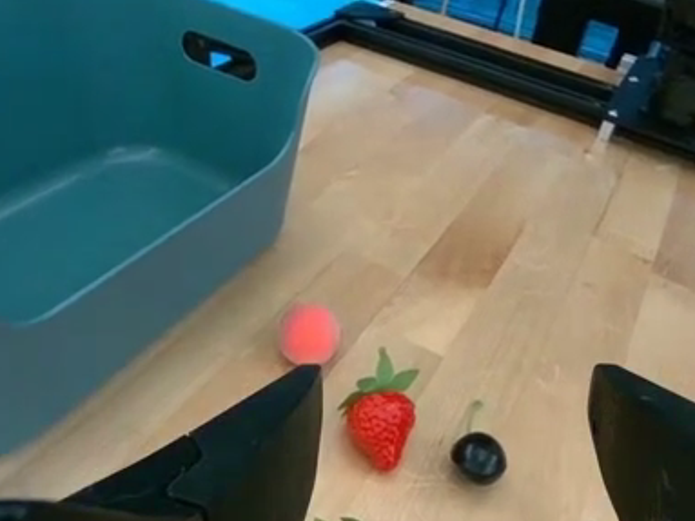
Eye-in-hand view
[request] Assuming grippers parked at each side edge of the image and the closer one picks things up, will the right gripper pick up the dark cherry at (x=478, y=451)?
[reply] Yes
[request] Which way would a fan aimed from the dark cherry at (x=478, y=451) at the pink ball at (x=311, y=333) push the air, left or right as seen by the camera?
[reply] Left
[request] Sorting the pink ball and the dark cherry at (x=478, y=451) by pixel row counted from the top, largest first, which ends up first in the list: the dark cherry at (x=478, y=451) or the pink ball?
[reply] The dark cherry
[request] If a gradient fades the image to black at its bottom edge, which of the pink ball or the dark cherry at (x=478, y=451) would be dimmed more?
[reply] The dark cherry
